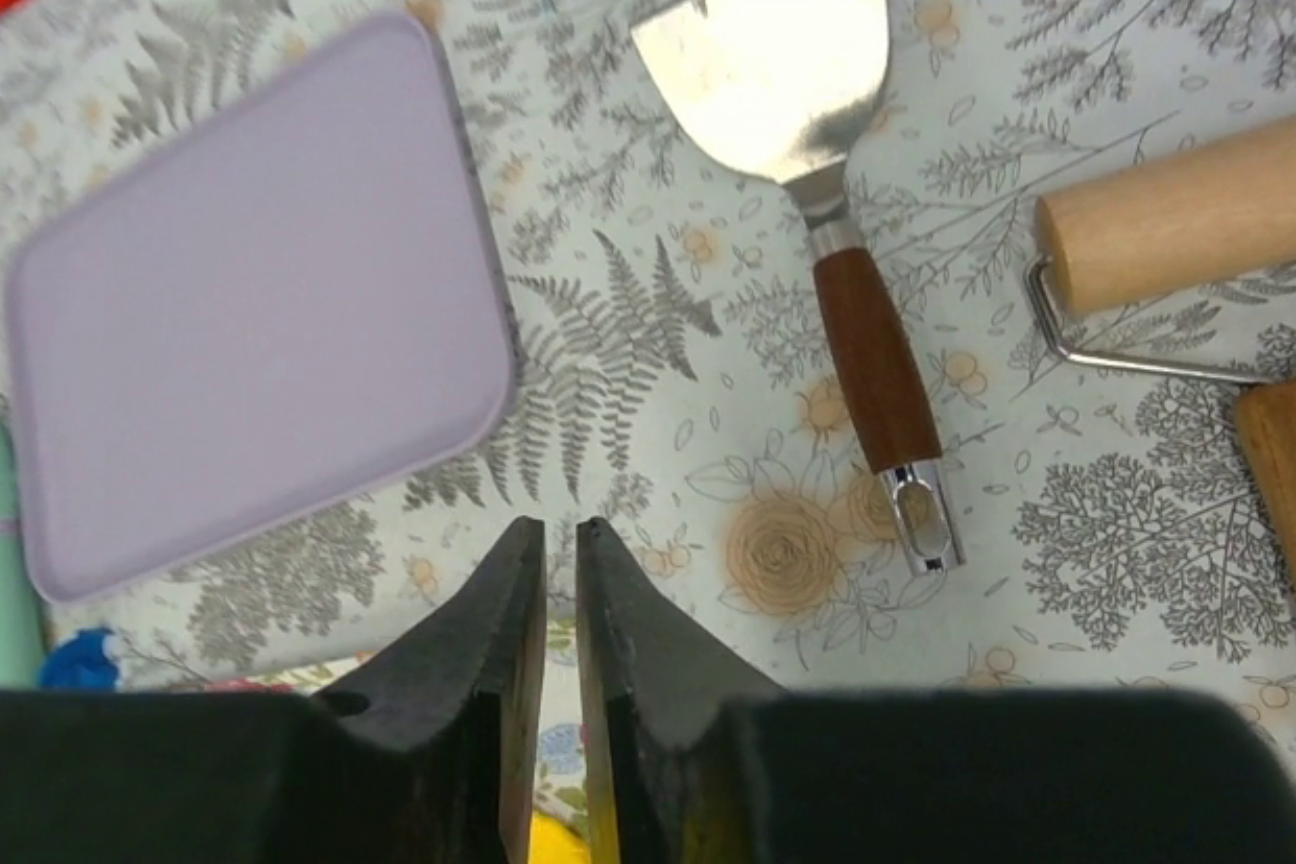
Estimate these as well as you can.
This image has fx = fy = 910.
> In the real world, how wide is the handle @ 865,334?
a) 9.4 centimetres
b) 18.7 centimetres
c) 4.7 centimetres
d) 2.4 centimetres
d)
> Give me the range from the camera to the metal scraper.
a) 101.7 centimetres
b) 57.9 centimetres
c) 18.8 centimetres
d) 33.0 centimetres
d)
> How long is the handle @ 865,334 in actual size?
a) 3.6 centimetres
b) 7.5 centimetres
b)
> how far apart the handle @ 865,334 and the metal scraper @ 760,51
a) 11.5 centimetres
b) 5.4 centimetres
a)
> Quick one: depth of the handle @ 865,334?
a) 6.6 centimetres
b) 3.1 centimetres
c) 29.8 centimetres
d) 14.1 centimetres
c)
